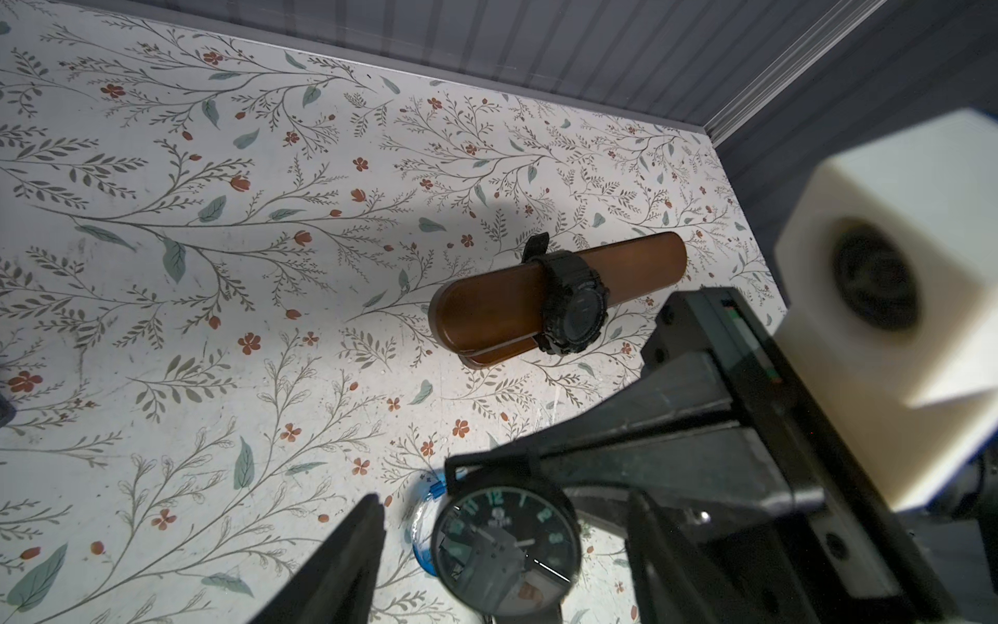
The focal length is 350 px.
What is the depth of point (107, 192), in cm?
28.8
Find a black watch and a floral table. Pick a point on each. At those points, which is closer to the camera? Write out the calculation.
Black watch: at (573, 307), depth ≈ 22.8 cm
Floral table: at (215, 270), depth ≈ 30.1 cm
Depths: 22.8 < 30.1
Answer: black watch
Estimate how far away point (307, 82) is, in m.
0.40
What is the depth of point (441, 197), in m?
0.42
